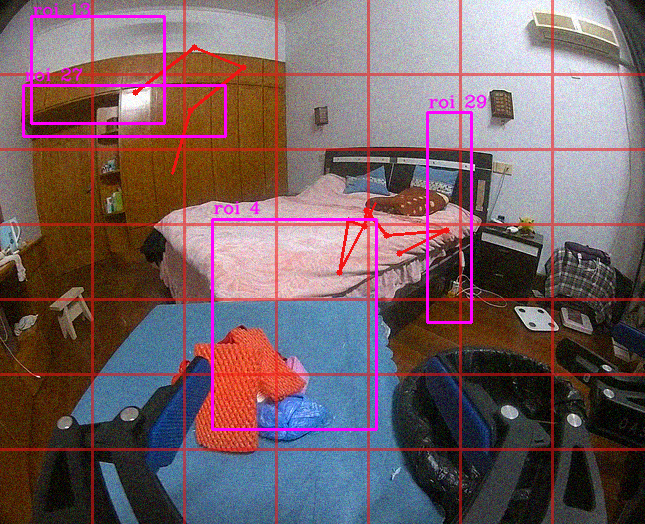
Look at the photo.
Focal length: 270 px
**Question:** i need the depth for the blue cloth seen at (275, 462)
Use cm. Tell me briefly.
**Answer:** The blue cloth seen at (275, 462) sits about 25.9 cm away.

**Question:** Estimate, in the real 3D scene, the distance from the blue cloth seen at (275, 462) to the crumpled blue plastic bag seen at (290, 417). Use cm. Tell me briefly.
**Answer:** I get 6.7 cm.

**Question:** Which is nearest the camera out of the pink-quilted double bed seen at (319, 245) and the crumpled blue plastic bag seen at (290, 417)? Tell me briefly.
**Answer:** The crumpled blue plastic bag, it seems.

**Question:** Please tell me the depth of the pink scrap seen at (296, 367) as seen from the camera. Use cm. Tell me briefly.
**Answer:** About 39.5 cm.

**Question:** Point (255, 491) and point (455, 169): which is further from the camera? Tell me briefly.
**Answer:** That's point (455, 169).

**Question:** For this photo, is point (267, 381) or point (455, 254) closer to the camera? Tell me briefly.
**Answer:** point (267, 381)

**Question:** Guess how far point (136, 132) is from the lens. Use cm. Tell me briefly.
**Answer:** That's 216.1 cm.

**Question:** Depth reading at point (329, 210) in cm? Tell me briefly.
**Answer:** Close to 177.6 cm.

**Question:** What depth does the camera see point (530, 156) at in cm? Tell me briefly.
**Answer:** I'd estimate 148.5 cm.

